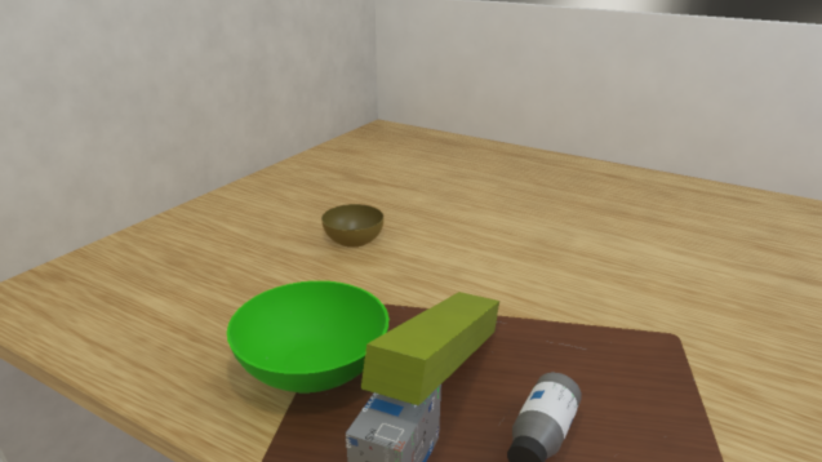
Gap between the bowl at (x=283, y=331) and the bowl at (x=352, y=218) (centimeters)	17
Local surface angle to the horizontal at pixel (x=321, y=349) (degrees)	1
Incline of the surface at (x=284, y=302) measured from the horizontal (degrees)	68
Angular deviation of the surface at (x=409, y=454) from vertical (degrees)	0
